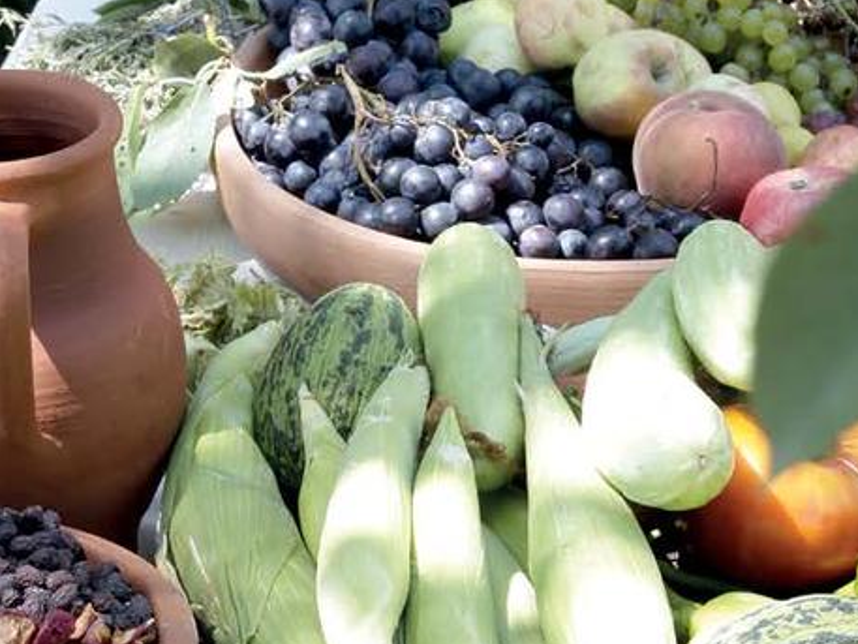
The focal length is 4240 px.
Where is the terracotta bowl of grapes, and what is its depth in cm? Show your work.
Position in the image: (376, 252)
Edge pixels: (218, 181), (616, 310)
Size in pixels = sqrt((616 - 218)**2 + (310 - 181)**2) = 418 px
Physical size ~ 20.7 cm
Distance = focal length * physical size / size in pixels = 4240 * 20.7 / 418 = 210.0 cm
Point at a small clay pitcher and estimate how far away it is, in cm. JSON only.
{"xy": [6, 305], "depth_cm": 182.7}
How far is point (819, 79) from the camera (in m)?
2.247
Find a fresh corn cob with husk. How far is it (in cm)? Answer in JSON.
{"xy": [597, 588], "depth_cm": 185.0}
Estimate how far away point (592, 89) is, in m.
2.161
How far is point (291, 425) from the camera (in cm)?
196.3
